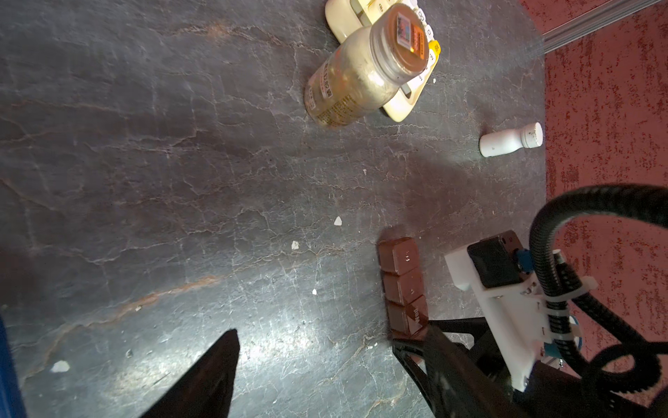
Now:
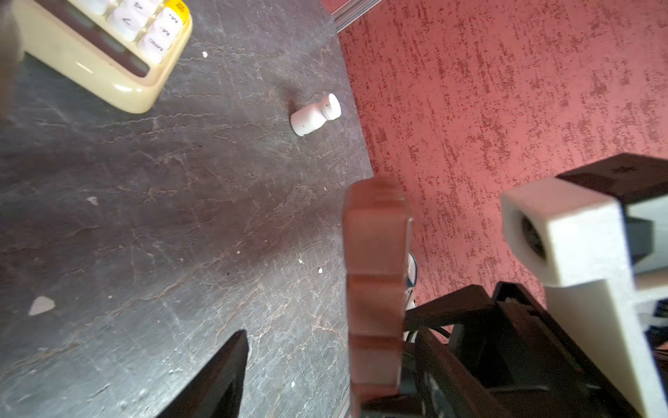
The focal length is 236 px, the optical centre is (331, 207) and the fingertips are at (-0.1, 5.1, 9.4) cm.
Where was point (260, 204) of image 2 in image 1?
[441, 206]
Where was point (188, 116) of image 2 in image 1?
[415, 126]
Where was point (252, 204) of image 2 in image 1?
[436, 205]
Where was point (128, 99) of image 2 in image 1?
[398, 113]
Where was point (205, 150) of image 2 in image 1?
[418, 154]
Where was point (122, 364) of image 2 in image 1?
[355, 274]
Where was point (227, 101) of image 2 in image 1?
[439, 118]
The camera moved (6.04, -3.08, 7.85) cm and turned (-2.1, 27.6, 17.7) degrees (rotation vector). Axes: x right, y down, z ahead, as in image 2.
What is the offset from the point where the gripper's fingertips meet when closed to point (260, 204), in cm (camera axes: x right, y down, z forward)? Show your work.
In image 1: (441, 206)
Lens distortion: small
Corrected for the turn = (441, 206) rotated by (2.1, -27.6, -17.7) degrees = (316, 184)
Shift in x = 316 − 260 = 56 px
Pixels from centre = 316 − 331 = -15 px
Depth = (focal length × move right − pixels from centre × move ahead) / shift = (236 × 6.04 − (-15) × 7.85) / 56 = (1425.44 − (-117.75)) / 56 = 1543.19 / 56 = 27.6 cm
Right of the camera = (x − centre x) × depth / focal length = (260 − 331) × 27.6 / 236 = -8.3 cm
Down from the camera = (y − centre y) × depth / focal length = (204 − 207) × 27.6 / 236 = -0.4 cm
Offset = (right, down, depth) − fingertips = (-8.3, -0.4, 27.6) − (-0.1, 5.1, 9.4) = (-8.2, -5.5, 18.2) cm
Between the fingers? no
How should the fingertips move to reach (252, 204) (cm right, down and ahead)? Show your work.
In image 1: (436, 205)
Lens distortion: small
Corrected for the turn = (436, 205) rotated by (2.1, -27.6, -17.7) degrees = (312, 184)
Shift in x = 312 − 252 = 60 px
Pixels from centre = 312 − 331 = -19 px
Depth = (focal length × move right − pixels from centre × move ahead) / shift = (236 × 6.04 − (-19) × 7.85) / 60 = (1425.44 − (-149.15)) / 60 = 1574.59 / 60 = 26.2 cm
Right of the camera = (x − centre x) × depth / focal length = (252 − 331) × 26.2 / 236 = -8.8 cm
Down from the camera = (y − centre y) × depth / focal length = (204 − 207) × 26.2 / 236 = -0.3 cm
Offset = (right, down, depth) − fingertips = (-8.8, -0.3, 26.2) − (-0.1, 5.1, 9.4) = (-8.7, -5.4, 16.8) cm
Between the fingers? no
